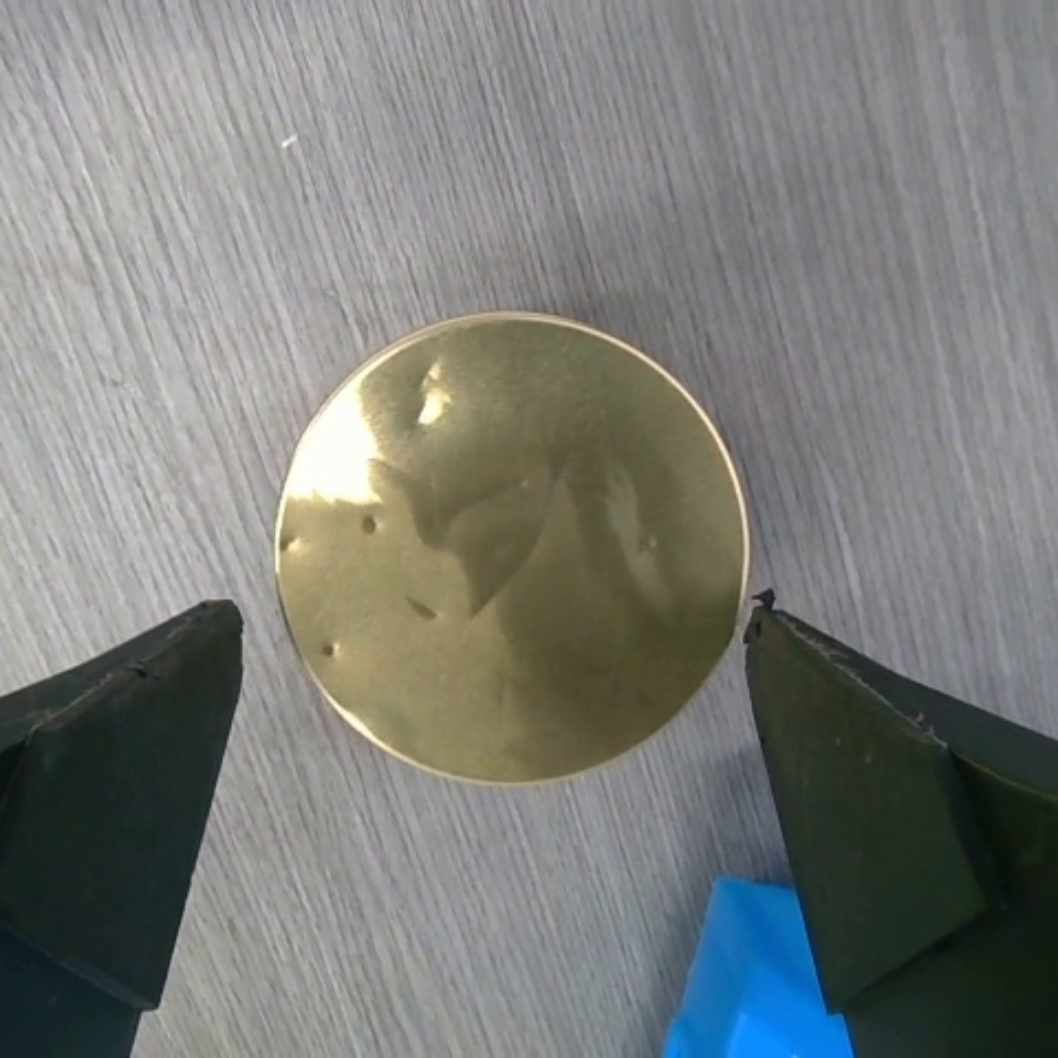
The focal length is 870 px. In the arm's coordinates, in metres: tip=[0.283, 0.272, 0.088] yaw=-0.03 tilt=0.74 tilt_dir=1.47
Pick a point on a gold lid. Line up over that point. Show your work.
Gold lid: at (512, 538)
Spot straight below the gripper: (491, 629)
Gap right in the image ~ 0.004 m
Gap up in the image ~ 0.016 m
Image right, in the arm's axes = (cos(yaw), sin(yaw)) = (cos(-0.03), sin(-0.03)) = (1.000, -0.030)
Image up, in the arm's axes = (-sin(yaw), cos(yaw)) = (0.030, 1.000)
Move = gap right * image right + gap up * image up = 0.004 * (1.000, -0.030) + 0.016 * (0.030, 1.000) = (0.004, 0.016) m
New position = tip + move = (0.283, 0.272) + (0.004, 0.016) = (0.287, 0.288) m
Distance to move = sqrt(0.004**2 + 0.016**2) = 0.016 m
Lined up before the move (within 0.02 m)? 0.016 < 0.02, so yes
